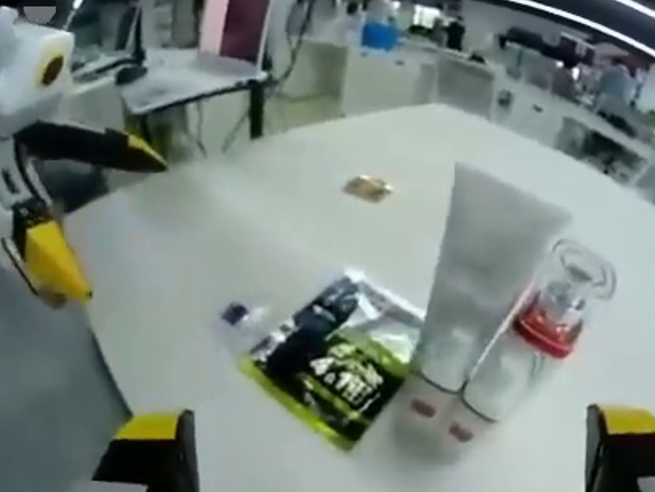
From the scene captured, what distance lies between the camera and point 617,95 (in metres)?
2.56

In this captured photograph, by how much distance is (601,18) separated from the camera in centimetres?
266.9

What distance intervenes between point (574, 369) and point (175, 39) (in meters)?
5.60

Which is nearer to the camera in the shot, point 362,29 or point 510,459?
point 510,459

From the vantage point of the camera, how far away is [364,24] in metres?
2.66

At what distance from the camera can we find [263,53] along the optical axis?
1.791 feet

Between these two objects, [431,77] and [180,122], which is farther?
[431,77]

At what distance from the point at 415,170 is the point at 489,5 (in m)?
5.17

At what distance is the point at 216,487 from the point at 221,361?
109 millimetres

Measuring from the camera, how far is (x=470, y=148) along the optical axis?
732 mm

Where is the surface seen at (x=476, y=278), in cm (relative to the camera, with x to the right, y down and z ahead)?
(7.7, 1.6, 16.4)

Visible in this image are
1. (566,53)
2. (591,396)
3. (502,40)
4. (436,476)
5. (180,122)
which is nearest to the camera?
(436,476)

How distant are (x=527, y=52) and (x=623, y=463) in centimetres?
539.3

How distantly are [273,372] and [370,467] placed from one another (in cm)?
10.8

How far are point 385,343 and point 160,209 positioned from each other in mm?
366

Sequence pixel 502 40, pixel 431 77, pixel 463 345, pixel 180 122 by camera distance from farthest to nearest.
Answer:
1. pixel 502 40
2. pixel 431 77
3. pixel 180 122
4. pixel 463 345

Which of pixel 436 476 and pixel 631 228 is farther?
pixel 631 228

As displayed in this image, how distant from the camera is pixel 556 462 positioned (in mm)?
186

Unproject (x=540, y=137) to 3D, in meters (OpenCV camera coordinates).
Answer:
(1.404, -0.775, 1.888)

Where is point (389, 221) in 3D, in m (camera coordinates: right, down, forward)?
(0.083, -0.033, 0.449)

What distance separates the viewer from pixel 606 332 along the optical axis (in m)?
0.29

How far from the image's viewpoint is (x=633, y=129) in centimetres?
180.8

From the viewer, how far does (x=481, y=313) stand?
16.5 centimetres
